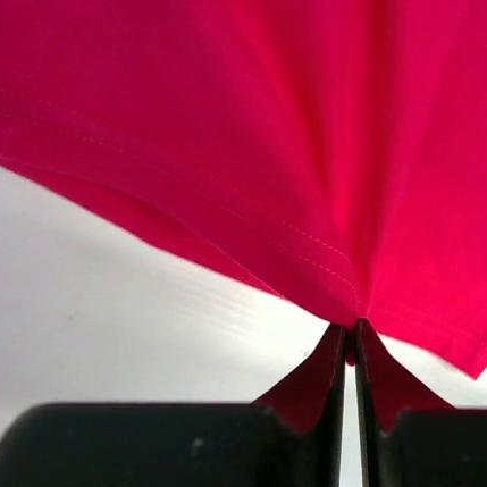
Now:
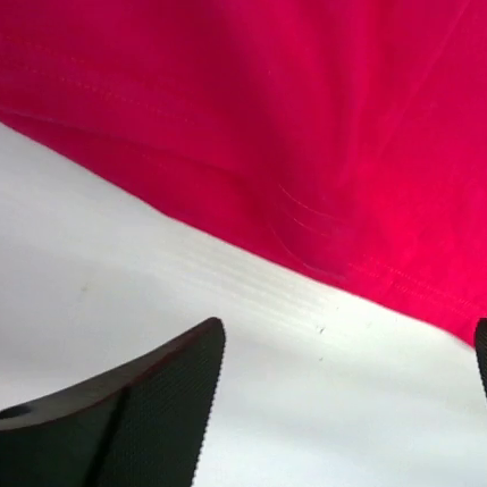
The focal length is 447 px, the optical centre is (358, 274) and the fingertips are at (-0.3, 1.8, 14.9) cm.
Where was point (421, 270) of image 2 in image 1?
[402, 293]
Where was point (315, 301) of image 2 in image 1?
[297, 324]
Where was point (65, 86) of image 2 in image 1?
[63, 135]
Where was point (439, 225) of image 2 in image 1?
[418, 249]
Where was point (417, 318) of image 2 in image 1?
[399, 339]
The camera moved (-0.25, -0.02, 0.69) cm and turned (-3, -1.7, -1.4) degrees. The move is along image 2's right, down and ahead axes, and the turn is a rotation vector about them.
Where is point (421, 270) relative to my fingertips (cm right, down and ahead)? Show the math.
Match in image 1: (402, 293)
Lens distortion: small
Without the rotation = (402, 293) rotated by (3, 1.7, 1.4) degrees = (415, 271)
Disparity in x = 415 - 421 = -6 px, too small to triangulate
Depth by eye ~ 22.3 cm
Right of the camera = (x - centre x) * depth / focal length = (421 - 358) * 22.3 / 447 = 3.1 cm
Down from the camera = (y - centre y) * depth / focal length = (270 - 274) * 22.3 / 447 = -0.2 cm
From the fingertips = (right, down, depth) - fingertips = (3.1, -0.2, 22.3) - (-0.3, 1.8, 14.9) = (3.4, -2.0, 7.4) cm
Between the fingers? no
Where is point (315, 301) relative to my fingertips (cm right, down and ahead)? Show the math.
Match in image 1: (297, 324)
Lens distortion: small
Without the rotation = (297, 324) rotated by (3, 1.7, 1.4) degrees = (310, 299)
Disparity in x = 310 - 315 = -5 px, too small to triangulate
Depth by eye ~ 22.1 cm
Right of the camera = (x - centre x) * depth / focal length = (315 - 358) * 22.1 / 447 = -2.1 cm
Down from the camera = (y - centre y) * depth / focal length = (301 - 274) * 22.1 / 447 = 1.3 cm
From the fingertips = (right, down, depth) - fingertips = (-2.1, 1.3, 22.1) - (-0.3, 1.8, 14.9) = (-1.8, -0.5, 7.2) cm
Between the fingers? no
